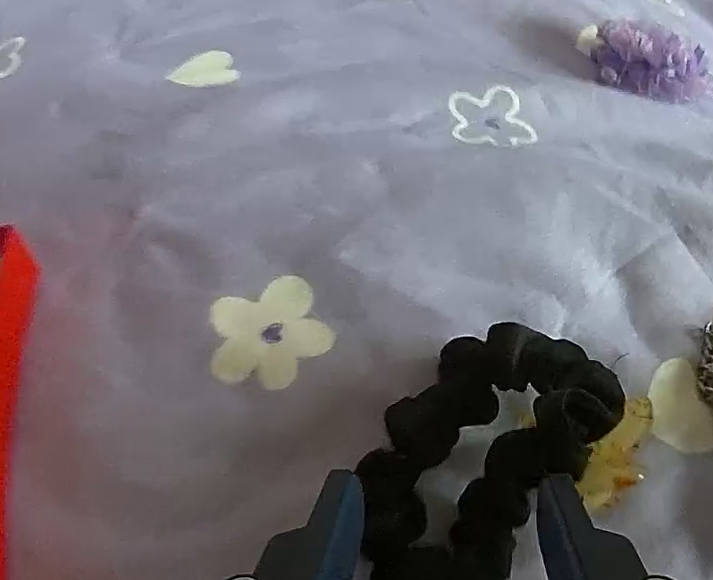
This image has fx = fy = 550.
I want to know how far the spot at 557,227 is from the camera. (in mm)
208

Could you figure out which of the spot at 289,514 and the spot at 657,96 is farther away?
spot at 657,96

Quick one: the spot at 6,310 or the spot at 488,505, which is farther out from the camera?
spot at 6,310

